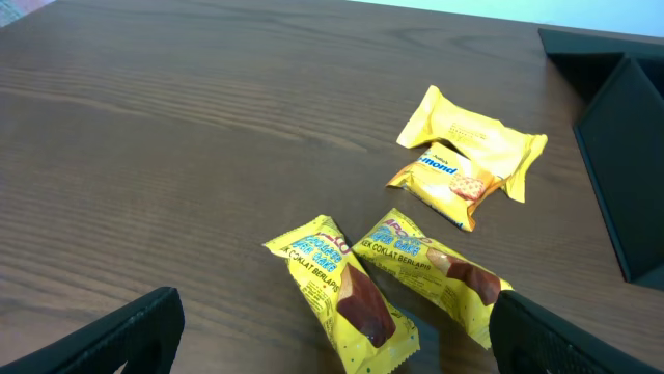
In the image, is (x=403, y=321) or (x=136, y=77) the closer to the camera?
(x=403, y=321)

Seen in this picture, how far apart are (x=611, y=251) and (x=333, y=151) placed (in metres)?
0.23

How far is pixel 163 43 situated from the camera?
438mm

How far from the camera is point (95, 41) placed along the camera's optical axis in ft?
1.43

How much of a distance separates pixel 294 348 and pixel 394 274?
0.258ft

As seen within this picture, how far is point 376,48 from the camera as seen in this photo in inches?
17.55

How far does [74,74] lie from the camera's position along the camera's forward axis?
0.39m

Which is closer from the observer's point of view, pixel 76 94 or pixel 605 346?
pixel 605 346

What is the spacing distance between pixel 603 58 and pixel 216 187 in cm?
39.9

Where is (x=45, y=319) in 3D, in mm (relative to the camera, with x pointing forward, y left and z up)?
(207, 180, -82)

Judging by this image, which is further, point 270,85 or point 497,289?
point 270,85

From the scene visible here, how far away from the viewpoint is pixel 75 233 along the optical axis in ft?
0.81

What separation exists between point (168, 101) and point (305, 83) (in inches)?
5.86

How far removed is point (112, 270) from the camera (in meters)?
0.23

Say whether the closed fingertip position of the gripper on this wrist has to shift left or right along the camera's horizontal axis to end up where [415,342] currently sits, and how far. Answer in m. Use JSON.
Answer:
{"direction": "right", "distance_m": 0.045}

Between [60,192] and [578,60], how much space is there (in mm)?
551

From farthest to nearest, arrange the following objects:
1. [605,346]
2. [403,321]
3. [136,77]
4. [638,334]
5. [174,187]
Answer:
[136,77]
[174,187]
[638,334]
[403,321]
[605,346]

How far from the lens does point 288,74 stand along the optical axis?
39.9 cm

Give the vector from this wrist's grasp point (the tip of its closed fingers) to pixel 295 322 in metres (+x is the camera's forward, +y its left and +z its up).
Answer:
(0.116, 0.024, -0.051)

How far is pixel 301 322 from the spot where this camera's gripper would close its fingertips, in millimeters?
128

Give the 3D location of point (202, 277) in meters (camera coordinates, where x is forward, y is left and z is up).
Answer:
(0.228, 0.090, -0.062)

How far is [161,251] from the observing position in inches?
9.47

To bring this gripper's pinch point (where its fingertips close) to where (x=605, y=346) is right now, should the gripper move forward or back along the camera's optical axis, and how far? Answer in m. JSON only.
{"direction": "back", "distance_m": 0.032}

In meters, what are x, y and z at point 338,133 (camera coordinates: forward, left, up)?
(0.331, -0.004, 0.053)

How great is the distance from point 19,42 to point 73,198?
318mm

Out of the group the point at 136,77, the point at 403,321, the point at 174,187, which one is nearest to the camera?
the point at 403,321

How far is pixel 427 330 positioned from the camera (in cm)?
21.0
